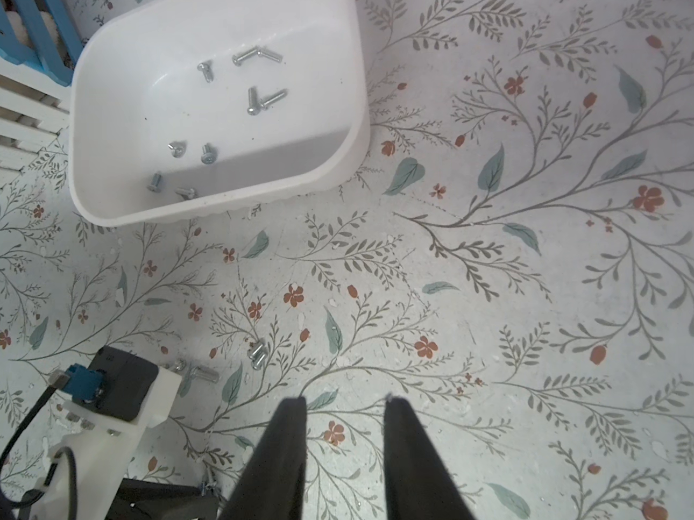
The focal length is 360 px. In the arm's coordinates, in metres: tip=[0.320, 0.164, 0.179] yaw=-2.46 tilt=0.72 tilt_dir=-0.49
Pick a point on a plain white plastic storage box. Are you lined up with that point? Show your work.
Plain white plastic storage box: pixel (357, 67)
Spot straight below the gripper: (422, 339)
Error right in the picture ≈ -0.027 m
Error up in the picture ≈ 0.159 m
Picture right, in the arm's axes = (cos(yaw), sin(yaw)) = (cos(-2.46), sin(-2.46)) = (-0.777, -0.630)
Picture up, in the arm's axes = (-sin(yaw), cos(yaw)) = (0.630, -0.777)
Move = error right × picture right + error up × picture up = -0.027 × (-0.777, -0.630) + 0.159 × (0.630, -0.777) = (0.121, -0.107) m
Goal = tip + move = (0.320, 0.164) + (0.121, -0.107) = (0.441, 0.057) m
Length of the move = √(0.121² + (-0.107)²) = 0.162 m
Lined up (within 0.02 m)? 0.162 ≥ 0.02, so no
